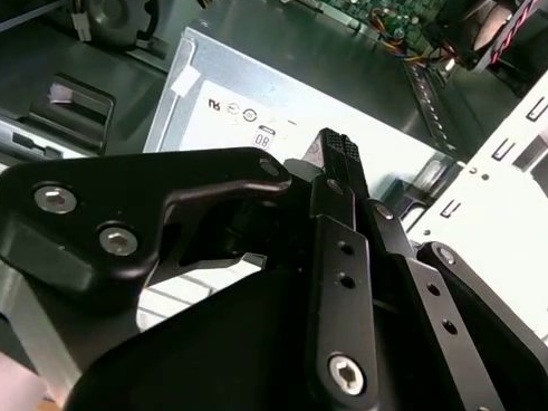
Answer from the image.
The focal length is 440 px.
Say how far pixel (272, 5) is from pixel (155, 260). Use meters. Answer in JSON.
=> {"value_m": 0.236}
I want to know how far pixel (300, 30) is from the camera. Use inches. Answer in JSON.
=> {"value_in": 10.0}
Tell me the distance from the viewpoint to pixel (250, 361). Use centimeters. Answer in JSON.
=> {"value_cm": 7.0}
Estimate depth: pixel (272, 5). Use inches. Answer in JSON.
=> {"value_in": 10.6}
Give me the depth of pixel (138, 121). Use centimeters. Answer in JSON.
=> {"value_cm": 29.3}
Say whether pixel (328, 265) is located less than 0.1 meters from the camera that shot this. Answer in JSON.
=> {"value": true}
